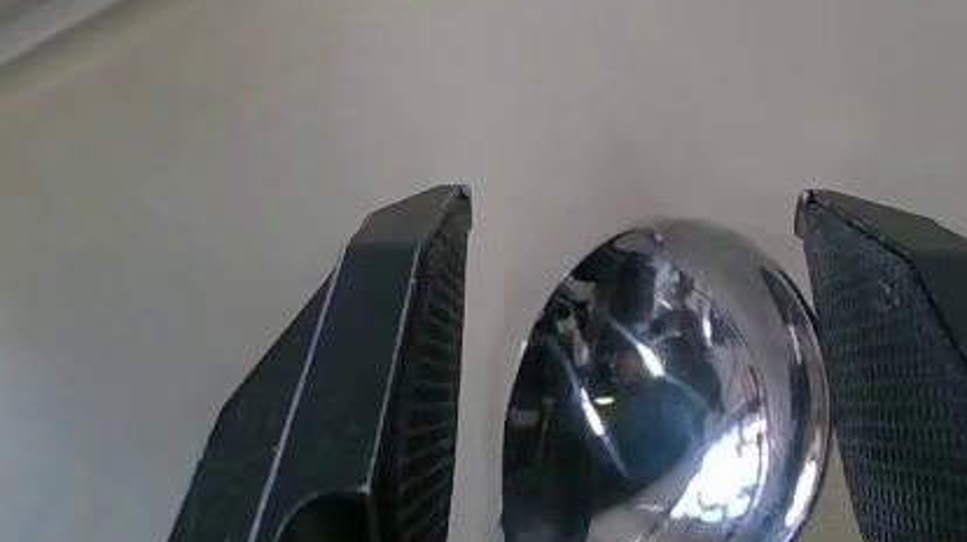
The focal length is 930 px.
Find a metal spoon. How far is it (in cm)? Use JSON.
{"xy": [669, 428], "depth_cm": 11.0}
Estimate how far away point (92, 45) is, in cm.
20.9
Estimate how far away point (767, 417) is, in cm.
10.6
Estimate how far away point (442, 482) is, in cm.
7.6
